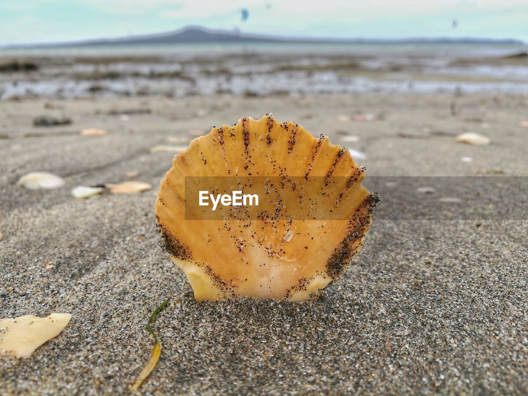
How long is the small white shell fragment at (41, 181) at its longest point, in mm?
Roughly 23 millimetres.
Which would the camera see as farther away: the scallop shell or the small white shell fragment at (41, 181)?
It's the small white shell fragment.
is the scallop shell thinner than 31 millimetres across
no
